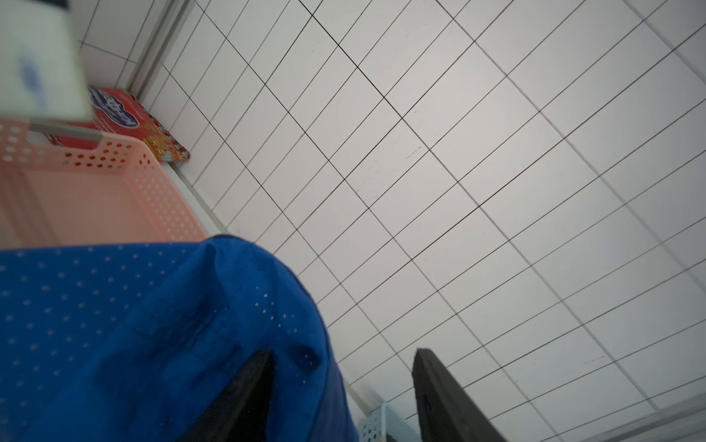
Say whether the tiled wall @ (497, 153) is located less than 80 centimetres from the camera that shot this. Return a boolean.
True
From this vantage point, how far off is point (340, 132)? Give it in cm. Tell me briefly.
The depth of point (340, 132) is 51.4 centimetres.
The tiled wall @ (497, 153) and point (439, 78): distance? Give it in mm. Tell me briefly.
A string stretched from the tiled wall @ (497, 153) to point (439, 78) would measure 162 millimetres.
